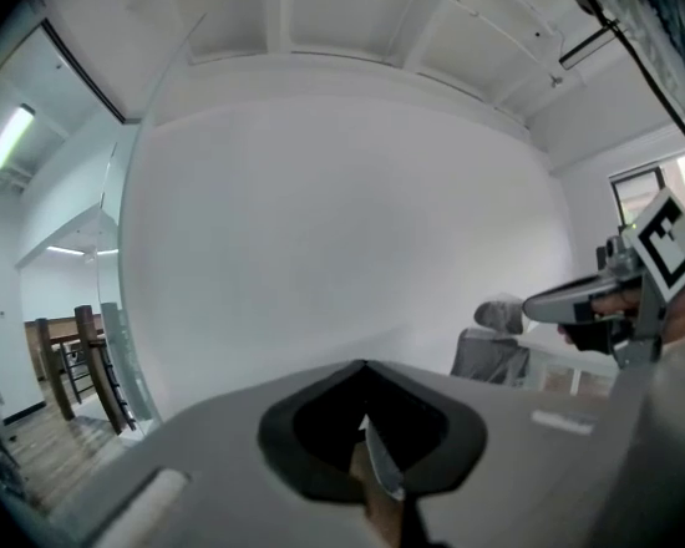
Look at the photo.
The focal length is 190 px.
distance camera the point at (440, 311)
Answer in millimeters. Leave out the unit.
1103
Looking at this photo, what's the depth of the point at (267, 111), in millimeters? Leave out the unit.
935
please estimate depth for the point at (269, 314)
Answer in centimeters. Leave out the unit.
91.4
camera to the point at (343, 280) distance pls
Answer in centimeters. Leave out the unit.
99.2
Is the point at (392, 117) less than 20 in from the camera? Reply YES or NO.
NO
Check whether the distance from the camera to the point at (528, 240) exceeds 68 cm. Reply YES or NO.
YES
